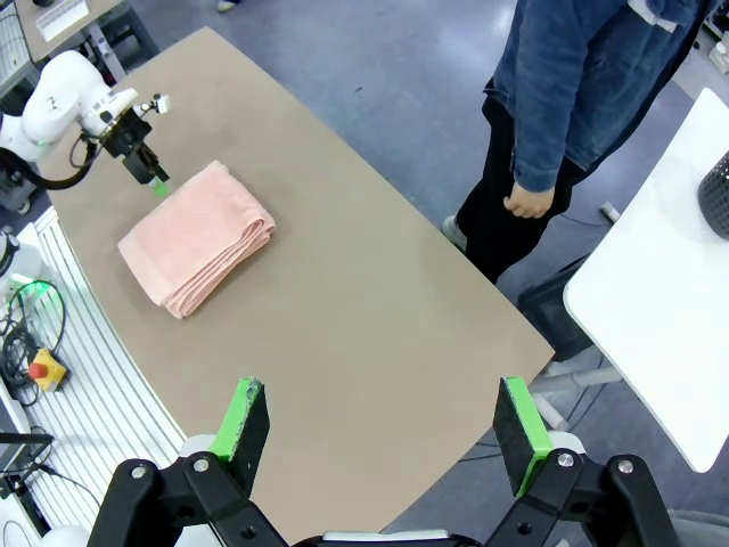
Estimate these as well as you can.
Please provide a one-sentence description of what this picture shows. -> A folded pink cloth lies on a tan tabletop, with a white robotic arm to one side, black and green gripper fingers in the foreground, and a person in a denim jacket standing nearby.
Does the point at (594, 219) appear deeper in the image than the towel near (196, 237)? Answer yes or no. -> Yes
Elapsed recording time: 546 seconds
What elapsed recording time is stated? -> 546 seconds
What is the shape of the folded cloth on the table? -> The folded cloth is roughly rectangular.
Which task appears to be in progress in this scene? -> Robotic folding of a cloth
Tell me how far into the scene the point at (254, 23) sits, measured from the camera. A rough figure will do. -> Approximately 2.1 m
